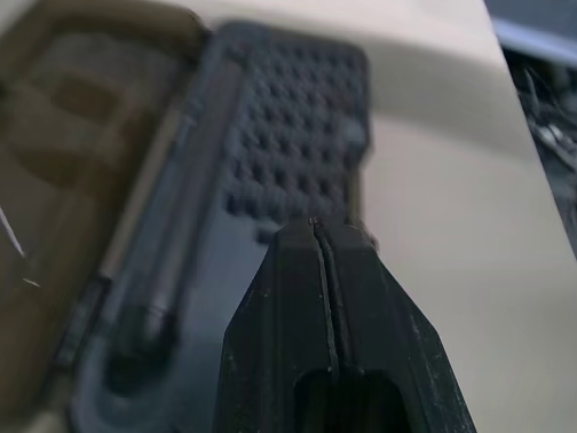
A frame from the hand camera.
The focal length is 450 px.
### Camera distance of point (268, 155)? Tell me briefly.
Roughly 16.3 cm from the viewpoint.

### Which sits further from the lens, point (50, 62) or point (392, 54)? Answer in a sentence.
Point (392, 54) lies farther out.

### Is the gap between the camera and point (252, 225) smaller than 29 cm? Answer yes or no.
yes

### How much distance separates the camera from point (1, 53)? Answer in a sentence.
It's about 17.6 cm away.

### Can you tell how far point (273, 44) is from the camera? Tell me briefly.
Looks like 20.8 cm.

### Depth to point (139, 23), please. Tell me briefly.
About 21.1 cm.

